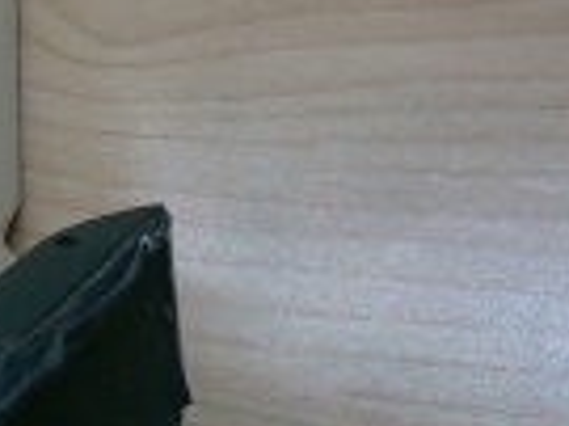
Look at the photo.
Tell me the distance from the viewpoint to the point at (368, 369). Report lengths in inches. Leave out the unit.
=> 4.8
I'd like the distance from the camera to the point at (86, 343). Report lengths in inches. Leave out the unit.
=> 3.1
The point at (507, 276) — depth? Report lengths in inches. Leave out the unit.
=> 4.7
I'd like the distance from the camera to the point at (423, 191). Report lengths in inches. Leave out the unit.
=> 5.1
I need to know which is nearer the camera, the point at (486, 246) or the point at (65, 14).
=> point at (486, 246)
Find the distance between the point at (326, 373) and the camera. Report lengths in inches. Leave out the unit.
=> 4.8
